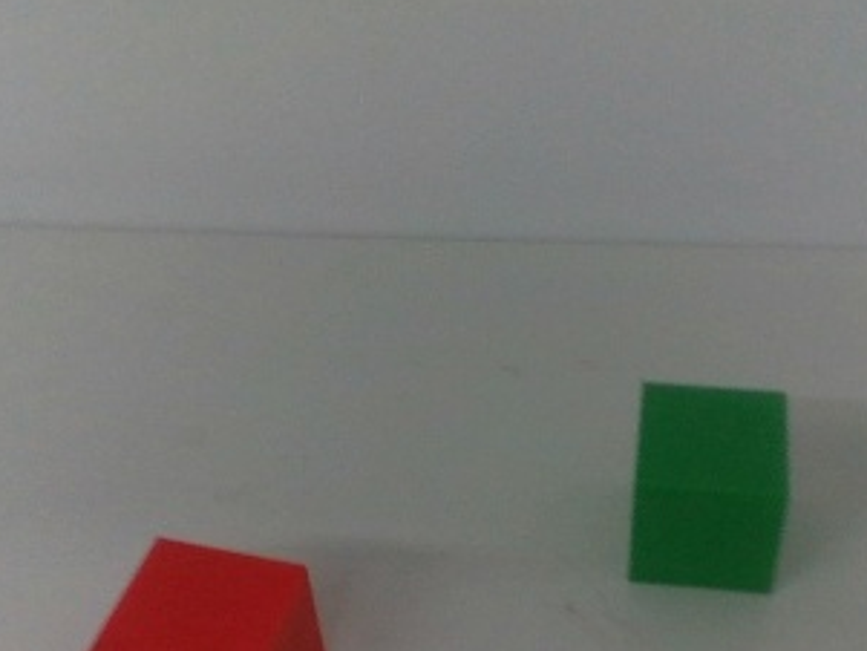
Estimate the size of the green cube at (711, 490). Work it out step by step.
Physical size ≈ 6.8 cm
Edges: (704, 584), (719, 389)
Apparent size = √((719 - 704)² + (584 - 389)²) = 196 px
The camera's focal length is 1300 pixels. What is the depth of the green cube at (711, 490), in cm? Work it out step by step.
Distance from the camera = focal length × physical size / apparent size = 1300 × 6.8 / 196 = 45.1 cm
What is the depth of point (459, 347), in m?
0.561
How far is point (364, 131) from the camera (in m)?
0.584
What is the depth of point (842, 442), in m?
0.511
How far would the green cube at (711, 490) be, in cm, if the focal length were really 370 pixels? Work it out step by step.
Distance from the camera = focal length × physical size / apparent size = 370 × 6.8 / 196 = 12.8 cm
